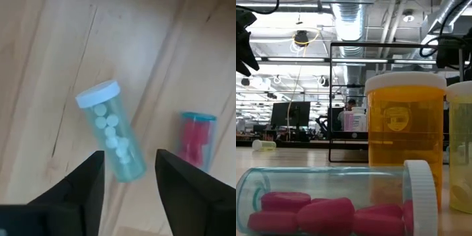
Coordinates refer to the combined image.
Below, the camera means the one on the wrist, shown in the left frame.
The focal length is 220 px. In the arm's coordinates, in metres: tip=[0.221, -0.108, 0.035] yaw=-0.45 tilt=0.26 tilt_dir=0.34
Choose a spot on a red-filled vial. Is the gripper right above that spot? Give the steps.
Red-filled vial: at (196, 137)
Going straight down, the gripper lands at: (120, 146)
Gap right in the picture ~ 0.054 m
Gap up in the picture ~ 0.002 m
Picture right, in the arm's axes = (cos(yaw), sin(yaw)) = (cos(-0.45), sin(-0.45)) = (0.900, -0.435)
Picture up, in the arm's axes = (-sin(yaw), cos(yaw)) = (0.435, 0.900)
Move = gap right * picture right + gap up * picture up = 0.054 * (0.900, -0.435) + 0.002 * (0.435, 0.900) = (0.049, -0.022) m
Goal = tip + move = (0.221, -0.108) + (0.049, -0.022) = (0.270, -0.130) m
Length of the move = sqrt(0.049**2 + (-0.022)**2) = 0.054 m
Lined up (within 0.02 m)? 0.054 >= 0.02, so no
